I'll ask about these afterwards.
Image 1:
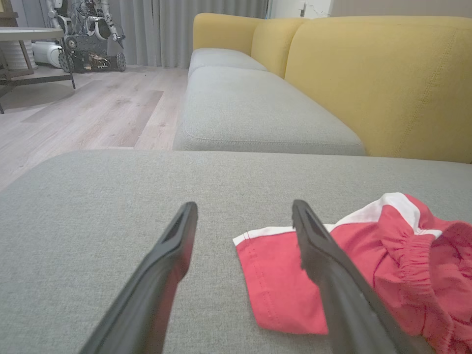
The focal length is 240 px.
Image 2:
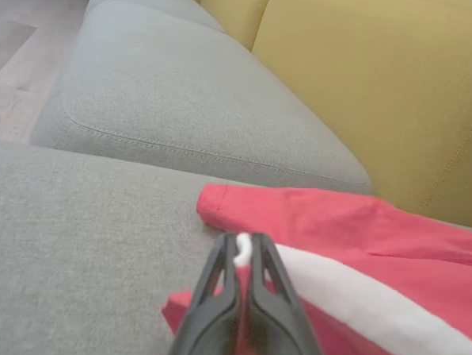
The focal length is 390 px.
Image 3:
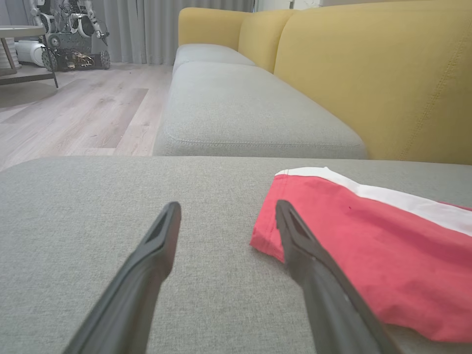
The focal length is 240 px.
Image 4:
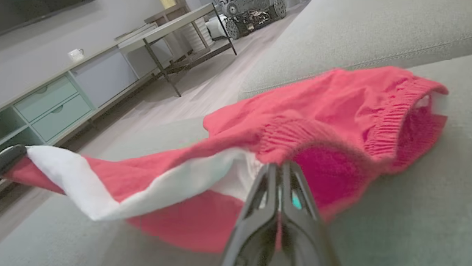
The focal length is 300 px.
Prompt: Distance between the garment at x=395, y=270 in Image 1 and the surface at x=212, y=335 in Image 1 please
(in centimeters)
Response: 16.0 centimeters

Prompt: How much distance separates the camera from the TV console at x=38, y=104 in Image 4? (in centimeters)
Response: 213.1 centimeters

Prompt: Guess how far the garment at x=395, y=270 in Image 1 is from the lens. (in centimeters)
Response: 19.0 centimeters

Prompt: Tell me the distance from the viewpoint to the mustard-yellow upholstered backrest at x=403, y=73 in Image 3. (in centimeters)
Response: 59.6 centimeters

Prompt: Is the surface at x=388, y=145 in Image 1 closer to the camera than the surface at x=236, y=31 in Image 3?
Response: yes

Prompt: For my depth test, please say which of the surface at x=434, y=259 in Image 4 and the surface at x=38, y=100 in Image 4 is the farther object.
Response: the surface at x=38, y=100 in Image 4

